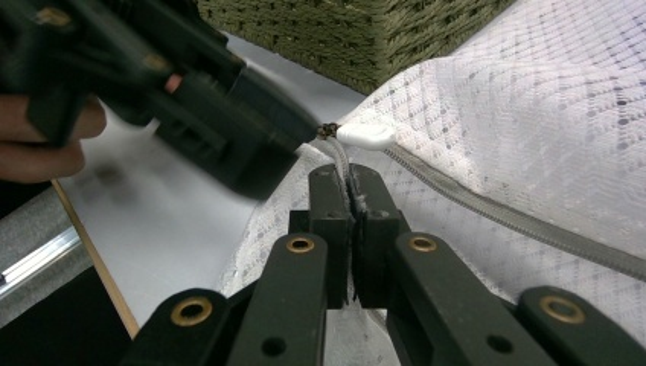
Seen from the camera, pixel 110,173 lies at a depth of 20.4 cm.
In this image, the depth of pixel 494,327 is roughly 5.0 cm.
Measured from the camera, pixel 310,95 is 21.0 cm away.
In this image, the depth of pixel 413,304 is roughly 6.2 cm.
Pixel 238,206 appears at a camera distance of 16.5 cm.
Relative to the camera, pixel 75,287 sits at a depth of 27.8 cm.
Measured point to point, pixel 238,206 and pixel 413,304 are 11.9 cm apart.
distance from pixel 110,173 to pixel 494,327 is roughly 22.2 cm
